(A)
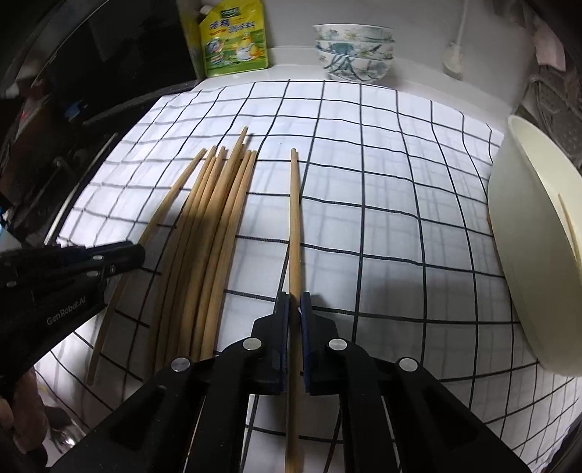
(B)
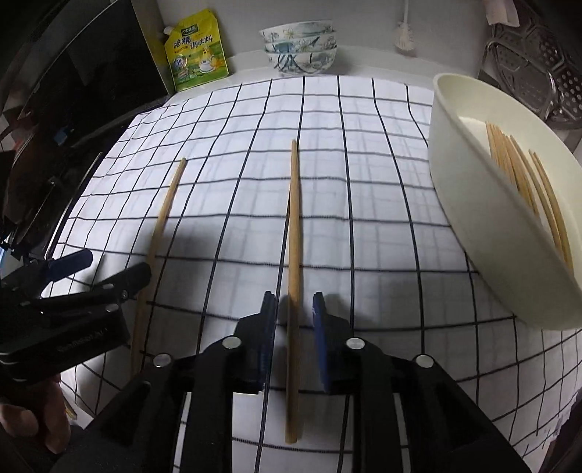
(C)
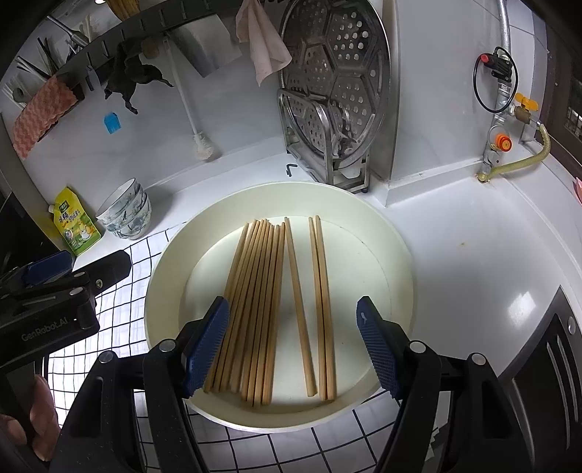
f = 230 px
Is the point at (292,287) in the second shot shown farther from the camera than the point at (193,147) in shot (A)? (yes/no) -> no
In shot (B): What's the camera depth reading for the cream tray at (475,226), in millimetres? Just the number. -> 110
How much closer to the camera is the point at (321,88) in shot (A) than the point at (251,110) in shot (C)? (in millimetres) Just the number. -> 196
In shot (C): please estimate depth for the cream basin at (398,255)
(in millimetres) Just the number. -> 222
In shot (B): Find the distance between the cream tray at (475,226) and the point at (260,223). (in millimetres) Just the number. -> 154
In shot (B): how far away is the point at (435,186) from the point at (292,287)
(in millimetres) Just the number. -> 148
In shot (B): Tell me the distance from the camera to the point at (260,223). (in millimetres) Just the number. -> 169
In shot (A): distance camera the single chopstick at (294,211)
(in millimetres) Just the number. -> 161
